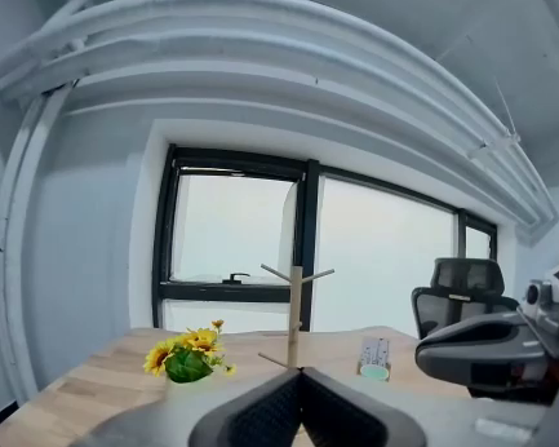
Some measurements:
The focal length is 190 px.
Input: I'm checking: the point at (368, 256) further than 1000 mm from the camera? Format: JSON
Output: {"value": true}
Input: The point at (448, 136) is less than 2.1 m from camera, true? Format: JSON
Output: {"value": true}
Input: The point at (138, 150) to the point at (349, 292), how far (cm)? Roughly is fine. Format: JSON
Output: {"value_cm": 153}
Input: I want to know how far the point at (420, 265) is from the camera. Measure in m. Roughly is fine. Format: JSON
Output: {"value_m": 1.41}
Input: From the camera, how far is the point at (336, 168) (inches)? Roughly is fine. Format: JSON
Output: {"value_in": 54}
